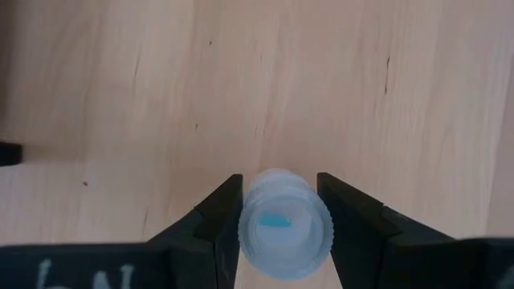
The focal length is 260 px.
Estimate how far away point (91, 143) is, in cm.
13.9
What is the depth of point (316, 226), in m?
0.08
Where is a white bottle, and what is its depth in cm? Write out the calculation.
Position in the image: (286, 228)
Edge pixels: (242, 211), (332, 241)
Span in pixels = √((332 - 242)² + (241 - 211)²) = 95 px
Real span ≈ 3.1 cm
Distance = focal length × real span / span in pixels = 260 × 3.1 / 95 = 8.5 cm
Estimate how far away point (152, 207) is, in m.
0.14
